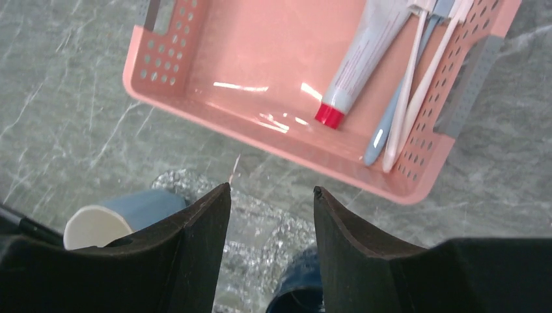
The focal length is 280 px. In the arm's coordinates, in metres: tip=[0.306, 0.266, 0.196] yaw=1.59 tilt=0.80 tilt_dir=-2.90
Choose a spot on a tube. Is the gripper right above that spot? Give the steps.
Tube: at (386, 13)
Spot straight below the gripper: (301, 165)
Gap right in the image ≈ 0.075 m
Gap up in the image ≈ 0.146 m
Image right, in the arm's axes = (cos(yaw), sin(yaw)) = (cos(1.59), sin(1.59)) = (-0.019, 1.000)
Image up, in the arm's axes = (-sin(yaw), cos(yaw)) = (-1.000, -0.019)
Move = gap right * image right + gap up * image up = 0.075 * (-0.019, 1.000) + 0.146 * (-1.000, -0.019) = (-0.147, 0.072) m
New position = tip + move = (0.306, 0.266) + (-0.147, 0.072) = (0.159, 0.338) m
Length of the move = sqrt((-0.147)^2 + 0.072^2) = 0.164 m
Lined up (within 0.02 m)? 0.164 >= 0.02, so no
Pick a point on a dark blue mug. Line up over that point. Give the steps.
Dark blue mug: at (292, 287)
Spot straight below the gripper: (301, 165)
Gap right in the image ≈ -0.006 m
Gap up in the image ≈ -0.111 m
Image right, in the arm's axes = (cos(yaw), sin(yaw)) = (cos(1.59), sin(1.59)) = (-0.019, 1.000)
Image up, in the arm's axes = (-sin(yaw), cos(yaw)) = (-1.000, -0.019)
Move = gap right * image right + gap up * image up = -0.006 * (-0.019, 1.000) + (-0.111) * (-1.000, -0.019) = (0.111, -0.004) m
New position = tip + move = (0.306, 0.266) + (0.111, -0.004) = (0.417, 0.262) m
Length of the move = sqrt(0.111^2 + (-0.004)^2) = 0.111 m
Lined up before moving (within 0.02 m)? 0.111 >= 0.02, so no
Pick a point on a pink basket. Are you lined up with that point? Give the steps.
Pink basket: at (236, 70)
Spot straight below the gripper: (301, 165)
Gap right in the image ≈ -0.089 m
Gap up in the image ≈ 0.101 m
Image right, in the arm's axes = (cos(yaw), sin(yaw)) = (cos(1.59), sin(1.59)) = (-0.019, 1.000)
Image up, in the arm's axes = (-sin(yaw), cos(yaw)) = (-1.000, -0.019)
Move = gap right * image right + gap up * image up = -0.089 * (-0.019, 1.000) + 0.101 * (-1.000, -0.019) = (-0.099, -0.091) m
New position = tip + move = (0.306, 0.266) + (-0.099, -0.091) = (0.207, 0.175) m
Length of the move = sqrt((-0.099)^2 + (-0.091)^2) = 0.134 m
Lined up (within 0.02 m)? 0.134 >= 0.02, so no
